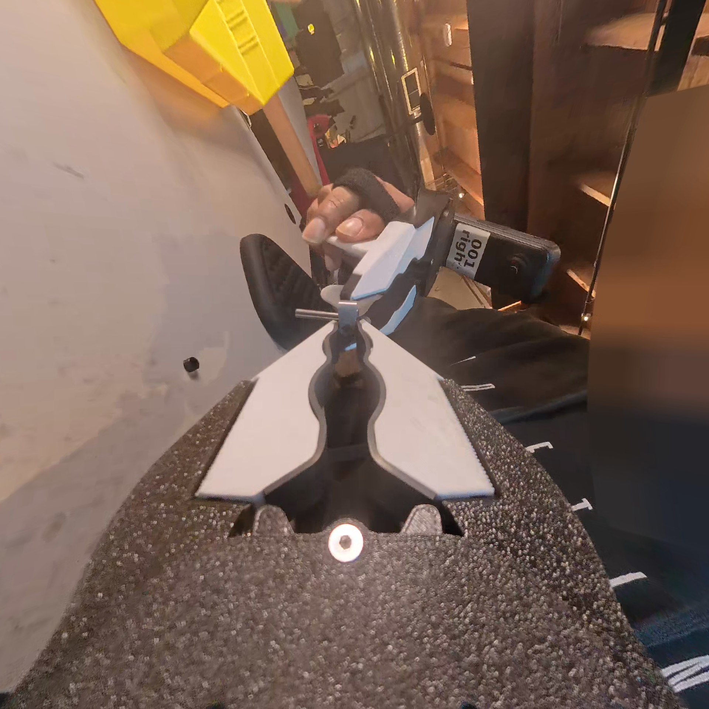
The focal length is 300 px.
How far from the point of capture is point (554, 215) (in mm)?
3942

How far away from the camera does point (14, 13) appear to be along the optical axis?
0.142 m

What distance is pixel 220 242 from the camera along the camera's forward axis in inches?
9.68

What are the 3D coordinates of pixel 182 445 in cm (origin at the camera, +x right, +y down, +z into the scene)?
(-4.3, 2.3, 7.4)

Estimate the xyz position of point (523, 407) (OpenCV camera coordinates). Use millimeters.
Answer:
(147, 46, 259)

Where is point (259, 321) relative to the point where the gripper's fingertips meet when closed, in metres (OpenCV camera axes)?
(-0.083, -0.014, 0.107)

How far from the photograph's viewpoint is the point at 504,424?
0.823 ft

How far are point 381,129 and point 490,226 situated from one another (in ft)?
19.525

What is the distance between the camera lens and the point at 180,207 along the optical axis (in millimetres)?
211

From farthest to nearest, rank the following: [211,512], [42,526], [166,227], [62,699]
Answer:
[166,227] > [42,526] > [211,512] > [62,699]

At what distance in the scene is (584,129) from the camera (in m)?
3.153

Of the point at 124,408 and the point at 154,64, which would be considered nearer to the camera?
the point at 124,408

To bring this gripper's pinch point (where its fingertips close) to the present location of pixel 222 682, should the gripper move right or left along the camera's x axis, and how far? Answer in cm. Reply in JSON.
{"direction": "left", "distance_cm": 1.7}

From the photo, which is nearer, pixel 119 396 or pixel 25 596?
pixel 25 596

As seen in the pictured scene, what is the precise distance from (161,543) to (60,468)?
0.070 metres

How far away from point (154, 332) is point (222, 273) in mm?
98

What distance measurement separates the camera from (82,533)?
0.307 ft

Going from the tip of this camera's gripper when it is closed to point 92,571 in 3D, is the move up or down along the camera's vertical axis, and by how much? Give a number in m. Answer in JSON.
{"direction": "down", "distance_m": 0.052}

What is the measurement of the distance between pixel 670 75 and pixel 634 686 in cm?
352.1

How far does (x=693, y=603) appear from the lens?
0.171m

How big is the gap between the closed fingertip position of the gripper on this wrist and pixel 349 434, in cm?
16.9

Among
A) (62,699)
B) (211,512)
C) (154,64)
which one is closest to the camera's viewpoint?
(62,699)

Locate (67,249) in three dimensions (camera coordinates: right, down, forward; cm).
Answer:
(-11.9, -4.3, 12.3)

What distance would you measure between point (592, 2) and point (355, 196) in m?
4.267

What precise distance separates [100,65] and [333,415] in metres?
0.311

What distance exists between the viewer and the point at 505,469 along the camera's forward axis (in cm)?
6.9
